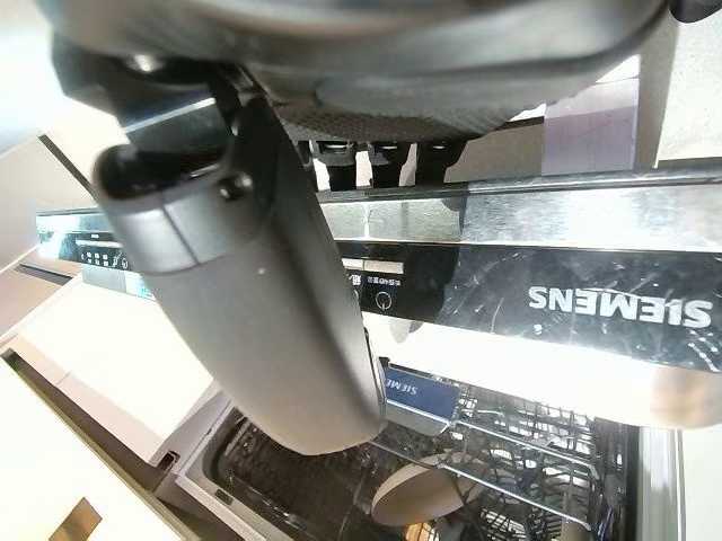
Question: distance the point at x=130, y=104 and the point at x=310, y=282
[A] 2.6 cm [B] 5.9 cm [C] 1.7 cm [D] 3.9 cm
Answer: [D]

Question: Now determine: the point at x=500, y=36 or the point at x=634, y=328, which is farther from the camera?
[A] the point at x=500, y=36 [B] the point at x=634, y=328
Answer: [B]

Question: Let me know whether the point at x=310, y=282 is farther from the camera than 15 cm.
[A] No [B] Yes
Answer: [A]

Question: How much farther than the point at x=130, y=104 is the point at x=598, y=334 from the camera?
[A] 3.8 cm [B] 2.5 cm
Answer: [B]

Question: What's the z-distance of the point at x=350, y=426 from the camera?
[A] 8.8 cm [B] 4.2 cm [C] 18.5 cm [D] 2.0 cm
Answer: [A]

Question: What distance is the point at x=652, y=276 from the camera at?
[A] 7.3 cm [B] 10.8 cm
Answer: [A]

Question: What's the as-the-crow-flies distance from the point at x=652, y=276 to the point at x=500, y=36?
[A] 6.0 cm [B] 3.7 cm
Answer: [A]

